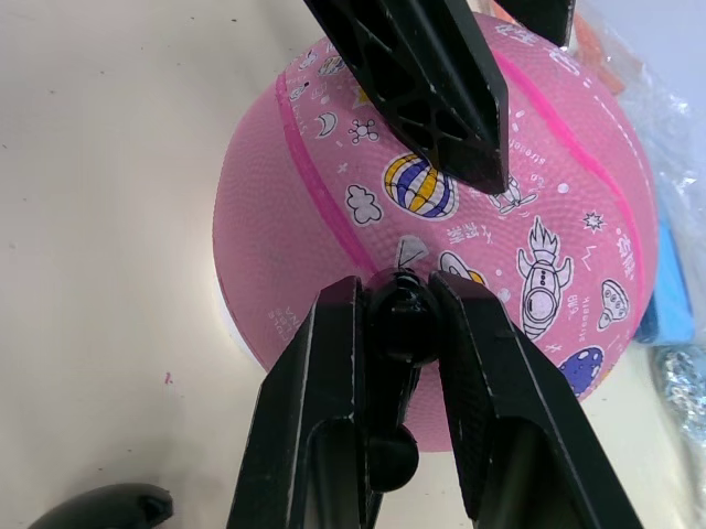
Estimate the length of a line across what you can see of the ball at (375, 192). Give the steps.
Physical size ≈ 13.4 cm
Opposite edges: (222, 178), (656, 218)
Apparent size = √((656 - 222)² + (218 - 178)²) = 436 px
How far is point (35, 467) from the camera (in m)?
0.16
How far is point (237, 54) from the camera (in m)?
0.27
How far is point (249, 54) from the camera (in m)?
0.28
